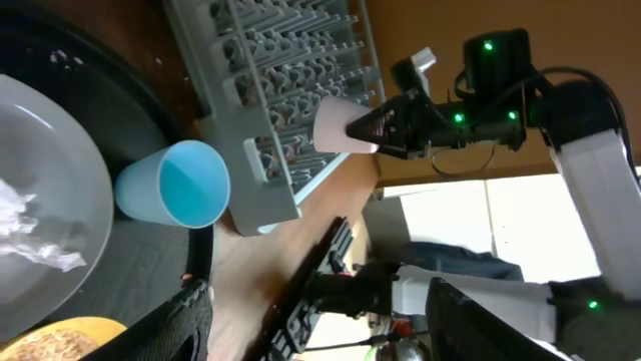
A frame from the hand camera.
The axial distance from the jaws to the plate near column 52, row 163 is 17cm.
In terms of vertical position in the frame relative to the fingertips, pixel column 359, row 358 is further down.
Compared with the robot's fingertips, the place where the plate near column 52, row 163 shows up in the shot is higher.
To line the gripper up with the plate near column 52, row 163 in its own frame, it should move 22cm left and 3cm down.
